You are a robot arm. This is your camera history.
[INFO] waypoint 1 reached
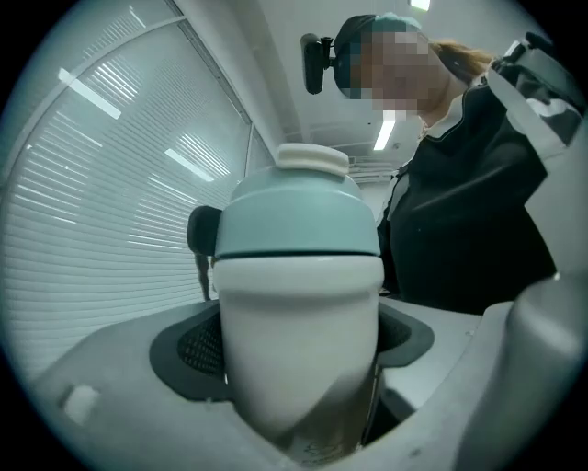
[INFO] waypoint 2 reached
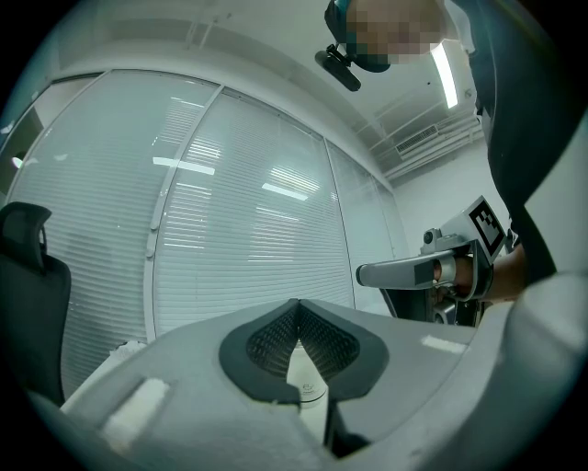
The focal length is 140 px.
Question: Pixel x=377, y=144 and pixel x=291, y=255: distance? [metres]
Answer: approximately 2.67 m

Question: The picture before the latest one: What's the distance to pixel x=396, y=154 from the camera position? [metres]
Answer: approximately 2.53 m

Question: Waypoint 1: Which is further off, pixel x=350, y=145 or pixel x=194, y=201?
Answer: pixel x=350, y=145

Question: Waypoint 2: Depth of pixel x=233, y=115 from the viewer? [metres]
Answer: approximately 0.71 m

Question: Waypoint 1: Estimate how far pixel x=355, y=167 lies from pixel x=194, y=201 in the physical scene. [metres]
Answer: approximately 3.20 m

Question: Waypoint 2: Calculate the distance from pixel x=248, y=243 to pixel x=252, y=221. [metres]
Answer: approximately 0.11 m

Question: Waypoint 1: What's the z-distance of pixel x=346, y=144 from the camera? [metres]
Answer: approximately 2.43 m

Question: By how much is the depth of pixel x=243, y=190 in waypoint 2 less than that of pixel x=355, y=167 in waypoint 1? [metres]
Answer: 2.19 m

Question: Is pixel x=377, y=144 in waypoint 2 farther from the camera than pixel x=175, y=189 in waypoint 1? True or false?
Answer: true

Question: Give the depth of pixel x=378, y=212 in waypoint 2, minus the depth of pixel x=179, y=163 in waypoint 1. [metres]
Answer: 1.16 m

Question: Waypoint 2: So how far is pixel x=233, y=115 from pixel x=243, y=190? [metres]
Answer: approximately 0.60 m

